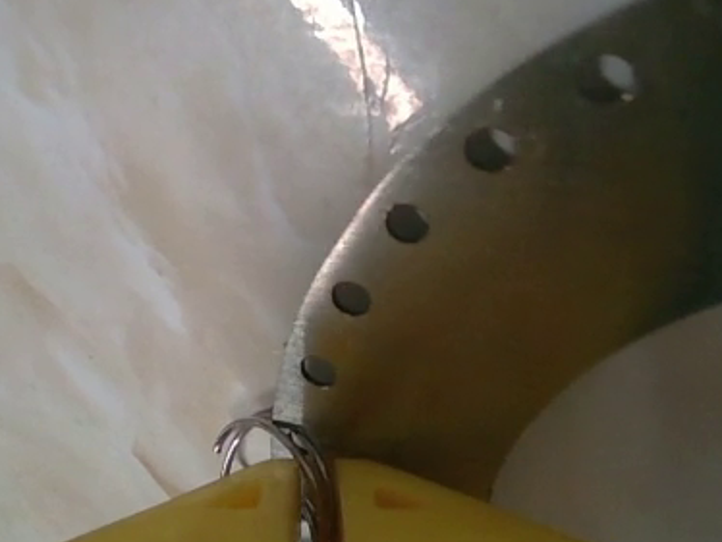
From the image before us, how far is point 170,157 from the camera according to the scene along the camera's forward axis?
0.278 feet

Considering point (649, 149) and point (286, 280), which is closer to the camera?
point (649, 149)

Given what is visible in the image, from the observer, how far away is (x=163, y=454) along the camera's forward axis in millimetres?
113

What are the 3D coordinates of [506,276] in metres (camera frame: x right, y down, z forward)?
(0.014, 0.000, 0.077)

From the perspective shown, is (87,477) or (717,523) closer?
(717,523)

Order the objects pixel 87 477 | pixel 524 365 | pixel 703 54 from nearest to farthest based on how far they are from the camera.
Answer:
1. pixel 703 54
2. pixel 524 365
3. pixel 87 477

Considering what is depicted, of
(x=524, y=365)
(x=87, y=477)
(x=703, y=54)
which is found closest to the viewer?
(x=703, y=54)

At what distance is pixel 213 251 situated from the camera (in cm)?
9.0

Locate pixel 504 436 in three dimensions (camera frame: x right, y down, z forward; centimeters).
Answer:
(1.6, 1.8, 8.7)

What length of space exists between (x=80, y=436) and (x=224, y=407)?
0.031m

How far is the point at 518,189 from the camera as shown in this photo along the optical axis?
7.2 cm

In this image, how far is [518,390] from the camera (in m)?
0.083

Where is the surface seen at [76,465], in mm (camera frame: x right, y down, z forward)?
(-46, 31, 123)

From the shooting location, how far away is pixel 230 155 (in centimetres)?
8.2

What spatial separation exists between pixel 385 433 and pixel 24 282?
5.5 cm

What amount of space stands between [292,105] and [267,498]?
4.1 centimetres

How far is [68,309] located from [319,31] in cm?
5.7

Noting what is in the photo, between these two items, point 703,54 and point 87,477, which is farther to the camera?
point 87,477

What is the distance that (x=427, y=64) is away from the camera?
6.9 cm

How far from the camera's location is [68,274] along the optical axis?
10.1 centimetres

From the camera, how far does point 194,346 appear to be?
0.324 feet

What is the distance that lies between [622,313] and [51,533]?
0.362ft
